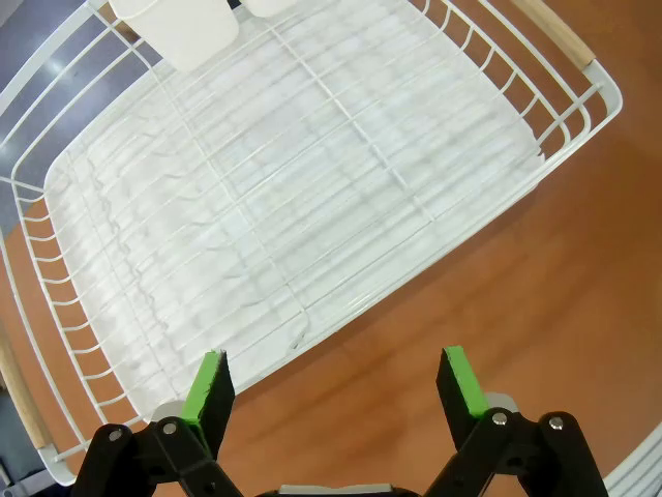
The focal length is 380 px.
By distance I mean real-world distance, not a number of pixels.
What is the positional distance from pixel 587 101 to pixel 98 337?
1.731 ft

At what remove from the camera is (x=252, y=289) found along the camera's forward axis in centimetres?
30.4

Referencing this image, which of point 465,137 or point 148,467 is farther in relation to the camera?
point 465,137

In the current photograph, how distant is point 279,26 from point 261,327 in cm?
29.0

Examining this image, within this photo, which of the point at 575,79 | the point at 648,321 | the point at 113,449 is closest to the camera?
the point at 113,449

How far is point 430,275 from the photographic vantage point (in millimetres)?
287

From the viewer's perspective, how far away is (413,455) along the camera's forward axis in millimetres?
273

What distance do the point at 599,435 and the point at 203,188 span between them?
0.428 metres

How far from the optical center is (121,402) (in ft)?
1.017

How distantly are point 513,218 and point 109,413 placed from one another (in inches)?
16.57

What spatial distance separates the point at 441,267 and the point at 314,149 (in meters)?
0.142

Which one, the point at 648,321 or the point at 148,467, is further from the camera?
the point at 648,321

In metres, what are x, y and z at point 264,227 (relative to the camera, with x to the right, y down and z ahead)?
(-0.055, -0.022, 0.308)

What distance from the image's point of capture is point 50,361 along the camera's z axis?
0.326 m

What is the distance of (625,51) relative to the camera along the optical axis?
27.5cm

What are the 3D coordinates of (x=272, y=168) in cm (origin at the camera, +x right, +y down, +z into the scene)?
(-4.9, -7.3, 31.2)

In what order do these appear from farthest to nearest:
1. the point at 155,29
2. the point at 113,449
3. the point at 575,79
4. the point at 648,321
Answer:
the point at 575,79, the point at 648,321, the point at 155,29, the point at 113,449

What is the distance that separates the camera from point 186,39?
258mm

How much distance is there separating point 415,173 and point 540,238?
0.118m

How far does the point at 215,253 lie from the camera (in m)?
0.311

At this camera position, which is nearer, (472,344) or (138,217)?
(472,344)

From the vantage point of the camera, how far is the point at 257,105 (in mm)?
321

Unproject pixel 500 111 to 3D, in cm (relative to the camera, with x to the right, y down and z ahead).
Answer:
(14.9, -12.6, 29.1)
